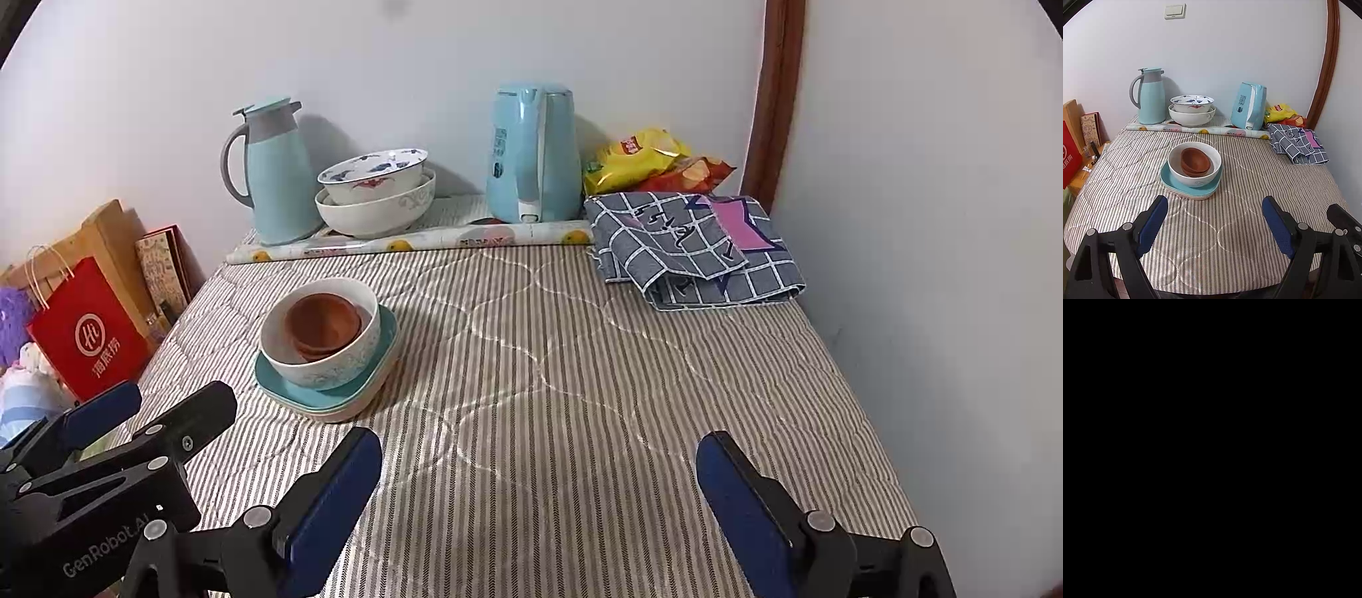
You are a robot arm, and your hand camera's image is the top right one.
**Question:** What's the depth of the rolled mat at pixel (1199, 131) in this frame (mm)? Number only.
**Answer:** 530

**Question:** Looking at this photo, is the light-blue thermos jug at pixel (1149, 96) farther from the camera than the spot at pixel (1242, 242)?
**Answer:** yes

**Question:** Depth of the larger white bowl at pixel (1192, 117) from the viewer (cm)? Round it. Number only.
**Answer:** 50

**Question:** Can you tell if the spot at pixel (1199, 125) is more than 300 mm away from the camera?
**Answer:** yes

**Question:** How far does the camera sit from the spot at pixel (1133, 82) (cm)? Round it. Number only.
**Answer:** 44

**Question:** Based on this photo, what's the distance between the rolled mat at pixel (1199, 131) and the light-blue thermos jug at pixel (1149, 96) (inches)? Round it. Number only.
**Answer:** 10

